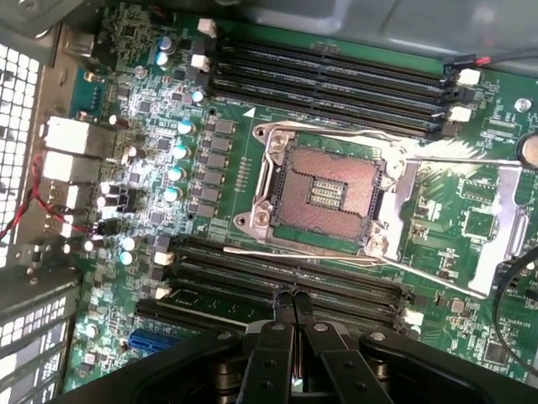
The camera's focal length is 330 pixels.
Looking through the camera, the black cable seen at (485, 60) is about 0.177 meters away.
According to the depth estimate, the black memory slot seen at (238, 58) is 0.197 meters from the camera.
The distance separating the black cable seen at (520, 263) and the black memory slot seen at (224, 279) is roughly 0.162 meters.
